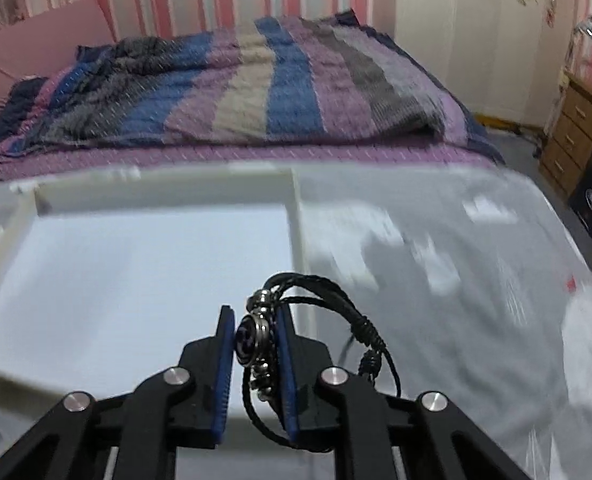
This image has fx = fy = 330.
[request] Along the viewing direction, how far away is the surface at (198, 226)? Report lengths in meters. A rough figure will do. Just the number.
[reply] 0.3
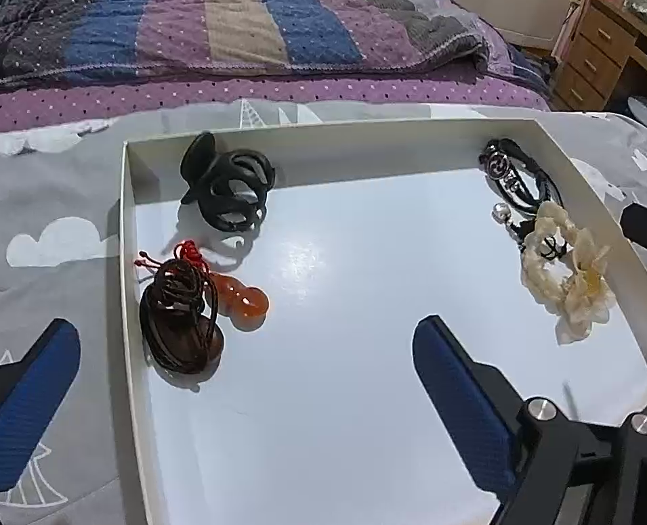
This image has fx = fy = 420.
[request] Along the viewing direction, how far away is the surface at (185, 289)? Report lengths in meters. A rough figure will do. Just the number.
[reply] 0.2
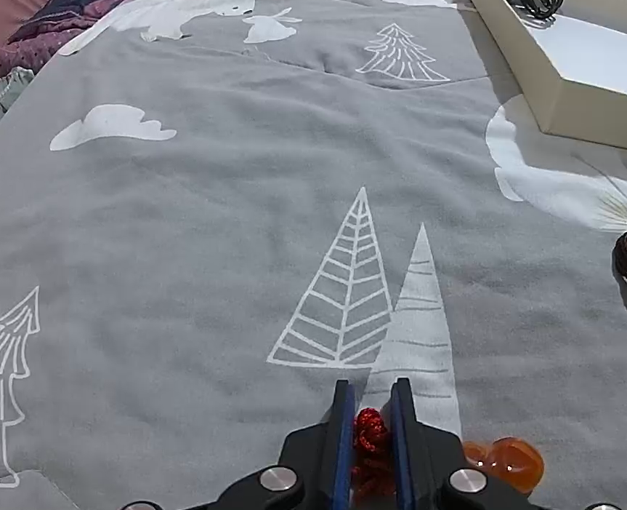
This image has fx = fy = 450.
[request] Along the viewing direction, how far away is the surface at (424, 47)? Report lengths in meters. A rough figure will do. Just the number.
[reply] 0.3
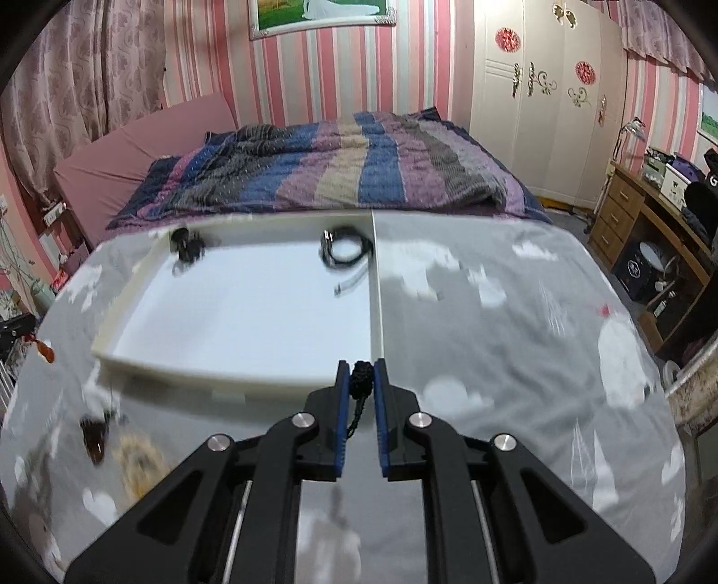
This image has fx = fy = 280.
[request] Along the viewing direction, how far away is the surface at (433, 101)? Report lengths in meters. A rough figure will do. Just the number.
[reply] 2.1
